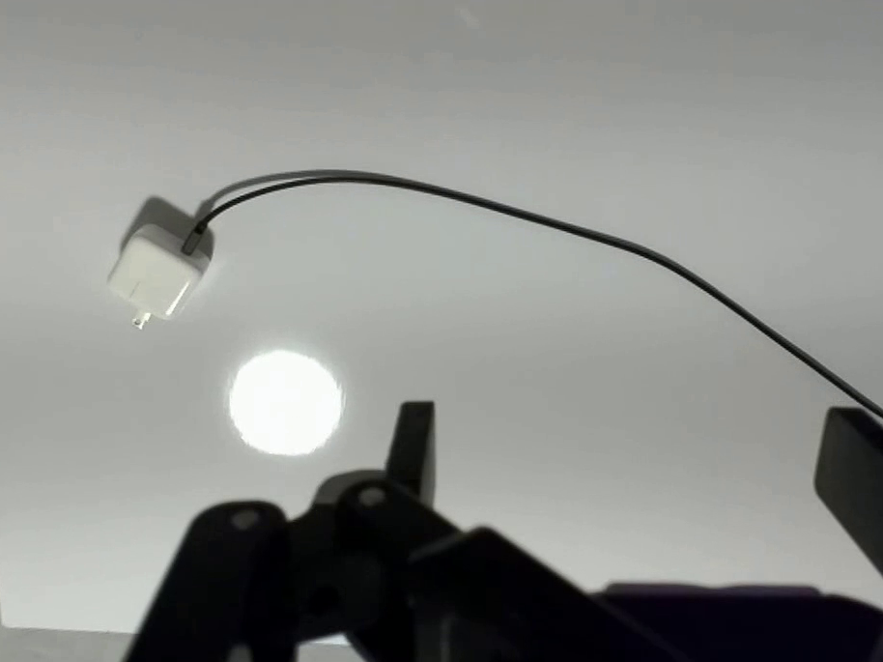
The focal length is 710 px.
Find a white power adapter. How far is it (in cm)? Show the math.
Pixel: (156, 273)
Endpoints: (134, 306), (177, 238)
Size in pixels = √((177 − 134)² + (306 − 238)²) = 80 px
True size ≈ 5.1 cm
Depth = focal length × true size ÷ size in pixels = 710 × 5.1 ÷ 80 = 45.3 cm
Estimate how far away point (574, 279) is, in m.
0.493
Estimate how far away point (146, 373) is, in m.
0.489
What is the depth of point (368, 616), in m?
0.117
